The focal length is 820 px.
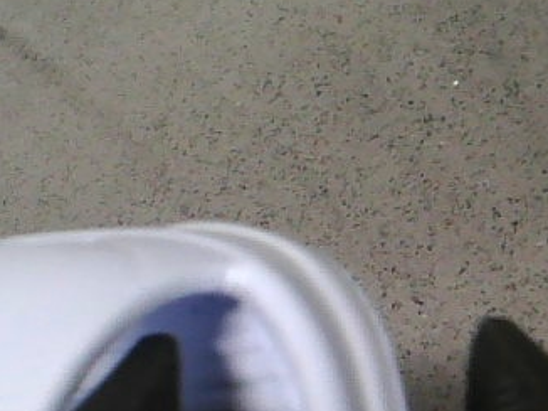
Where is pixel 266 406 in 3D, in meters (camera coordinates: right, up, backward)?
(-0.001, -0.029, -0.121)

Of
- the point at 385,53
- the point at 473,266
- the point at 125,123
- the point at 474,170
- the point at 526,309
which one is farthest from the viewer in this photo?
the point at 125,123

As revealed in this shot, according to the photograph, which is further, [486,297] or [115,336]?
[486,297]

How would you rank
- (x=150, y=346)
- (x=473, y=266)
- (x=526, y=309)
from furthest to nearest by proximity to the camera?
(x=473, y=266) → (x=526, y=309) → (x=150, y=346)

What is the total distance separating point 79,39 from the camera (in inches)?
25.65

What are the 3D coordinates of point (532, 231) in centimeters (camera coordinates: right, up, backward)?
(10.3, -1.1, -32.5)

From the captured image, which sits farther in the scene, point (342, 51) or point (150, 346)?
point (342, 51)

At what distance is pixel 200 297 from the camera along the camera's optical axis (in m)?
0.123

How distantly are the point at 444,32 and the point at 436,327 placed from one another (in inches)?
6.61

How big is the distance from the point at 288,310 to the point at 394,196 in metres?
0.264

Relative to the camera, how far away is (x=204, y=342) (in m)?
0.124

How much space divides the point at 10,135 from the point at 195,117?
18.8cm

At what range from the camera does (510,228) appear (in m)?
0.333

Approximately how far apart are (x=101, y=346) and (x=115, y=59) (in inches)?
19.98

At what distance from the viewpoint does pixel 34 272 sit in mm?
139

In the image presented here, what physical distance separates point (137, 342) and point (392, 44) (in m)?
0.353

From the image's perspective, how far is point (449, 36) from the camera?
41.6 cm

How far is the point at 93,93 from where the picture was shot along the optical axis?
1.939ft

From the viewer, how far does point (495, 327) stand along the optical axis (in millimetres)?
111

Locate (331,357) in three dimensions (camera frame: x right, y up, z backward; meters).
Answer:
(0.009, -0.022, -0.121)

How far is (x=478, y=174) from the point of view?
1.169 feet

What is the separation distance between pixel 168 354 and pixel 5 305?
0.040m

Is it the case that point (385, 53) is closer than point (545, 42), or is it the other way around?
point (545, 42)
